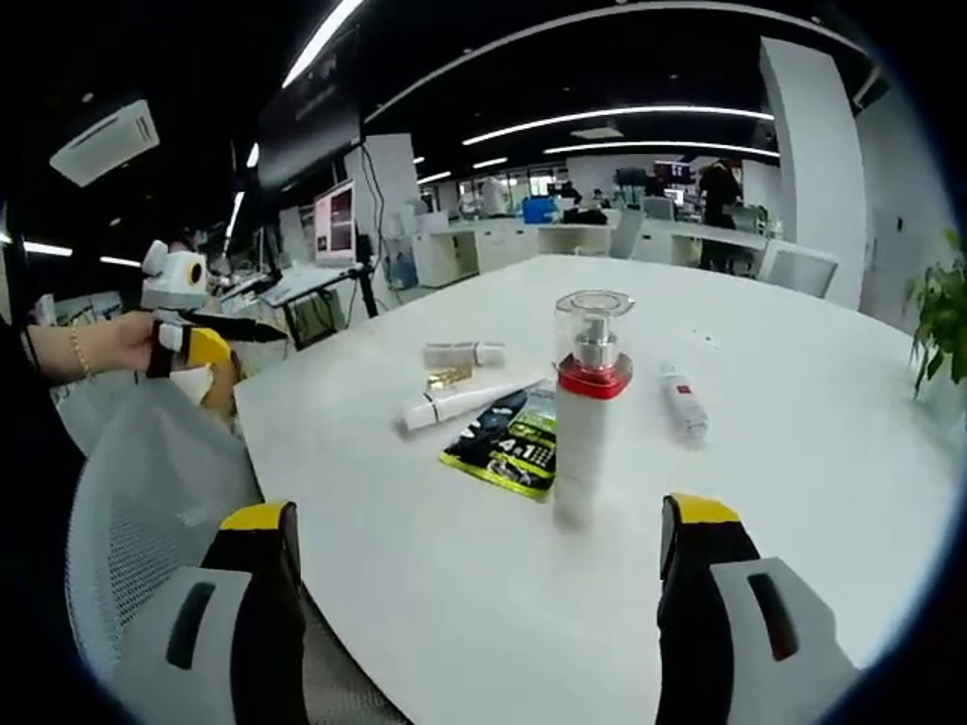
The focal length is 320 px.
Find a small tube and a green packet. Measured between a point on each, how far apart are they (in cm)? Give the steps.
Small tube: pixel (438, 354), depth ~ 47.9 cm
Green packet: pixel (505, 449), depth ~ 30.2 cm
Gap in the image plane ~ 13.0 cm
Depth gap = 47.9 - 30.2 = 17.7 cm
Straight-line distance = sqrt(gap in the image plane**2 + depth gap**2) = sqrt(13.0**2 + 17.7**2) = 22.0 cm
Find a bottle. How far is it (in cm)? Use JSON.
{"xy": [593, 363], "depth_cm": 16.4}
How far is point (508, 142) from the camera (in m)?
4.798
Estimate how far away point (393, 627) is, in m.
0.155
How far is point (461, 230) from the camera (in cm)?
331.2
